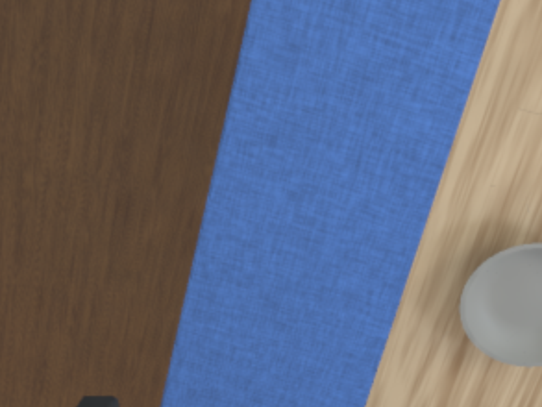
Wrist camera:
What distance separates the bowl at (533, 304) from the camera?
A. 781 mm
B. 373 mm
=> B. 373 mm
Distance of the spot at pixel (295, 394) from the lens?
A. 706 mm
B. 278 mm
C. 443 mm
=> C. 443 mm
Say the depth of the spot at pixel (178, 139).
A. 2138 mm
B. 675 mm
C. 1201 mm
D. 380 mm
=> C. 1201 mm
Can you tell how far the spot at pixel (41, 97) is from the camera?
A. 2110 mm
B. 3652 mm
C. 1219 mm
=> C. 1219 mm
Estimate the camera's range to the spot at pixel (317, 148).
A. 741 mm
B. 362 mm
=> B. 362 mm
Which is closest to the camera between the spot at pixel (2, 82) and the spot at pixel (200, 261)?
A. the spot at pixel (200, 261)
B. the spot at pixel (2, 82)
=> A. the spot at pixel (200, 261)
